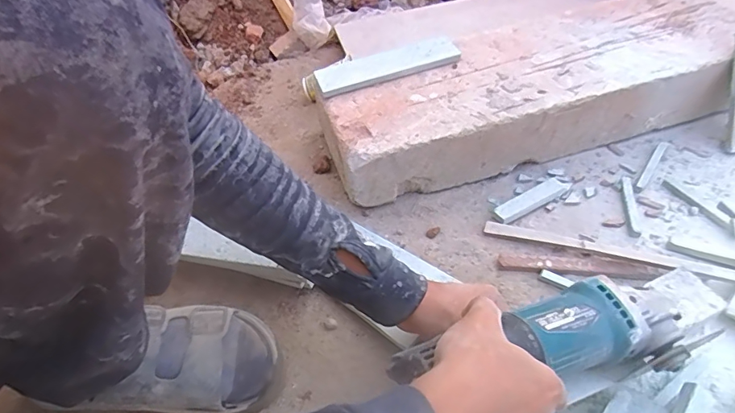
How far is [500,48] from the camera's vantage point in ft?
2.190

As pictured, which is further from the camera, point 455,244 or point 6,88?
point 455,244

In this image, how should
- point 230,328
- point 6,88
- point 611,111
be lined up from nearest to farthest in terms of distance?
point 6,88 < point 230,328 < point 611,111

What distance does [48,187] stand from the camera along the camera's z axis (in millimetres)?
154

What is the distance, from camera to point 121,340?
260mm

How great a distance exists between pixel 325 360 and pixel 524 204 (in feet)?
1.030

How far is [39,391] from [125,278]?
0.200 meters

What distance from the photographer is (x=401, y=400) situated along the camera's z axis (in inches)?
9.82

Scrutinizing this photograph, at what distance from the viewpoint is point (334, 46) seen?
88.7 cm

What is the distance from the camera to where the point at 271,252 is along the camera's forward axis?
38.4cm

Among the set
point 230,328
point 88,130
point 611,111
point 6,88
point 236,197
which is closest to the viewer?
point 6,88

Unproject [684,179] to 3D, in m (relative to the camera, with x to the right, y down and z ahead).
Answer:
(0.408, -0.035, 0.618)

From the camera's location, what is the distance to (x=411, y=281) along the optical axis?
39.6 centimetres

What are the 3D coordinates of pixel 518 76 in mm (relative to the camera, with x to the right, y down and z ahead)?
(198, -171, 617)

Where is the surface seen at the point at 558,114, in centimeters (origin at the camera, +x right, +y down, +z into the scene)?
(23.6, -11.4, 58.3)

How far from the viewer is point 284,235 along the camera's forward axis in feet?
1.221

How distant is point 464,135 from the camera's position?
22.02 inches

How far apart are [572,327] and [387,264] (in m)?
0.148

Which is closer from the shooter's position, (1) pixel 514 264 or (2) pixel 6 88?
(2) pixel 6 88

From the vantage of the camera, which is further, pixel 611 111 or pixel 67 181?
pixel 611 111

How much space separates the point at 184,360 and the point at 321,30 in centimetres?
68.6

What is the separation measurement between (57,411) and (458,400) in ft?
1.416

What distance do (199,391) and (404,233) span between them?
298 millimetres
